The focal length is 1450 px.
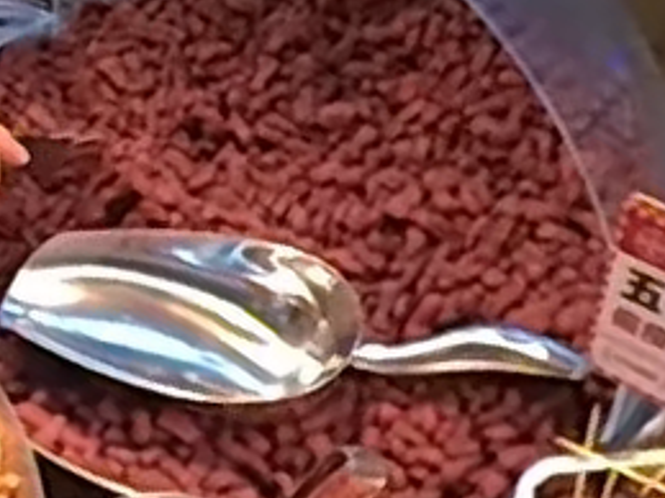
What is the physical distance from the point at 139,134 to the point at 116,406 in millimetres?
175

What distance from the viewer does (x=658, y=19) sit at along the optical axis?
247.2 centimetres

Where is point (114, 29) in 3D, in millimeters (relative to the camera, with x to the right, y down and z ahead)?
(-124, -125, 812)

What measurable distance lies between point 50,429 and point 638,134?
320 mm

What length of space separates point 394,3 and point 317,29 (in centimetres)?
4.4

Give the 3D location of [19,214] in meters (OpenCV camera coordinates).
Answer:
(-0.162, -0.018, 0.740)

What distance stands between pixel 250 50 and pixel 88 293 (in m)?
0.17

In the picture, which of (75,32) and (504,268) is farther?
(75,32)

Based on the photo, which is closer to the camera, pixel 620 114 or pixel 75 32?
pixel 620 114

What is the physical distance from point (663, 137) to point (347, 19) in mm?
179

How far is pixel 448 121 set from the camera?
2.455 feet

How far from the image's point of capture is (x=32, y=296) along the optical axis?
699mm

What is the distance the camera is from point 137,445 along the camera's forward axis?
25.98 inches

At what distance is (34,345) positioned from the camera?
697 millimetres

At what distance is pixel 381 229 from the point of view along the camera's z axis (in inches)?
28.87

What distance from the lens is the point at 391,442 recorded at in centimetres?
68.3

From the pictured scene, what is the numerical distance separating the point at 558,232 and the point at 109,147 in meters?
0.24

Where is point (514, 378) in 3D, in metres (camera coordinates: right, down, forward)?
(0.082, 0.058, 0.678)

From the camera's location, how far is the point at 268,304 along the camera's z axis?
0.68 metres

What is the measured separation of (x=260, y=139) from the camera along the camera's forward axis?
78.4 centimetres
